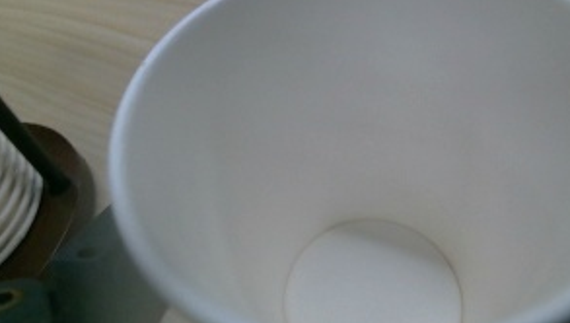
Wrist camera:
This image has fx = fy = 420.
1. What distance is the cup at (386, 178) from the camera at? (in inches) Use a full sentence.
Relative to the camera, the cup at (386, 178) sits at a depth of 4.4 inches.
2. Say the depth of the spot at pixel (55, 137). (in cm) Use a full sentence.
The depth of the spot at pixel (55, 137) is 18.3 centimetres.
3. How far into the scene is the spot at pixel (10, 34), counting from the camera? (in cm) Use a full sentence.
The spot at pixel (10, 34) appears at a camera distance of 27.0 centimetres.
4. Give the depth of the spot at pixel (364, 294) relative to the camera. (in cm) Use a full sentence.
In camera coordinates, the spot at pixel (364, 294) has a depth of 12.9 centimetres.
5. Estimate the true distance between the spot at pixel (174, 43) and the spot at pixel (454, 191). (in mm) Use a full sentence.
The segment joining the spot at pixel (174, 43) and the spot at pixel (454, 191) has a length of 70 millimetres.
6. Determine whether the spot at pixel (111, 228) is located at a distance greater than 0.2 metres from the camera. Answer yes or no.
no
